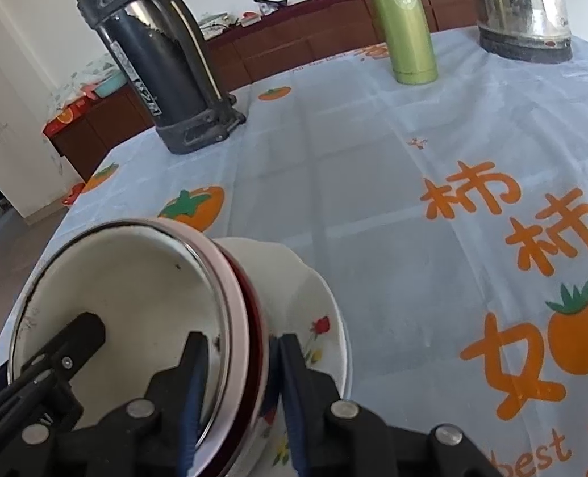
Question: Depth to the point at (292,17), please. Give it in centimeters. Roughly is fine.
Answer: 174 cm

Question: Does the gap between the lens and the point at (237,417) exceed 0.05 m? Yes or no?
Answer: Yes

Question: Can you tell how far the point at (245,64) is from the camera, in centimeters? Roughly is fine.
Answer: 192 cm

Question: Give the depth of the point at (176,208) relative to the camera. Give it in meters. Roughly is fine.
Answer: 0.35 m

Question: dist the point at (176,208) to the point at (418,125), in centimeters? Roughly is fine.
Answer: 26 cm

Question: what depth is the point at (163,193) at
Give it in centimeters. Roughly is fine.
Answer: 39 cm

